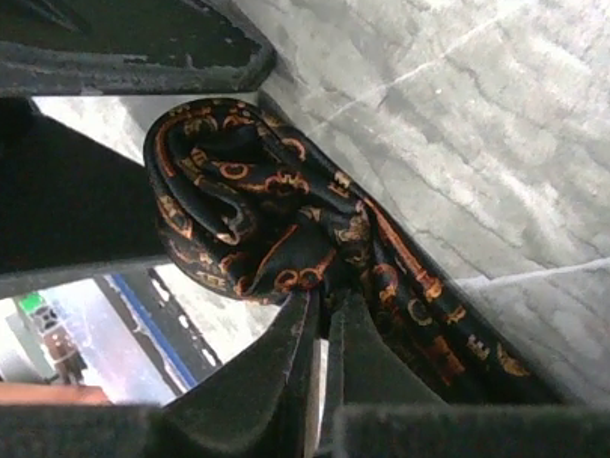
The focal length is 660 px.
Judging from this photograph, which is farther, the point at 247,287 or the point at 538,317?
the point at 247,287

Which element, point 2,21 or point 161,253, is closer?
point 2,21

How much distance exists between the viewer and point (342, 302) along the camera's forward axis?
0.130 m

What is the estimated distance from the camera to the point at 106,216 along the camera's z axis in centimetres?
19.7

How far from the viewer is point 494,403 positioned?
12.4 cm

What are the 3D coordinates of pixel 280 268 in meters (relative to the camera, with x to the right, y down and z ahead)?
(-0.005, 0.008, 0.136)

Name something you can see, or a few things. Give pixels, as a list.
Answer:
- tie (244, 198)

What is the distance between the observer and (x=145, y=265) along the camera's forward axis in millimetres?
194

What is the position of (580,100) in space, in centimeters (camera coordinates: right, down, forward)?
(3.7, -1.7, 8.5)

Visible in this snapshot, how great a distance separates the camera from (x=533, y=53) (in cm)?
8.8

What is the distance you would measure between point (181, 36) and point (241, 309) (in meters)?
0.132

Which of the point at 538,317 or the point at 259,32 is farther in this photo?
the point at 259,32

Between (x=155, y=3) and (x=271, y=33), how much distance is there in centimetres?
2.4

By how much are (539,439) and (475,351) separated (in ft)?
0.315

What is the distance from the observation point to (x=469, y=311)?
127 mm

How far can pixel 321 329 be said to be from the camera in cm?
12.5

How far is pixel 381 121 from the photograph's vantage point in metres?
0.123

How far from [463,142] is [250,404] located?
0.056 m
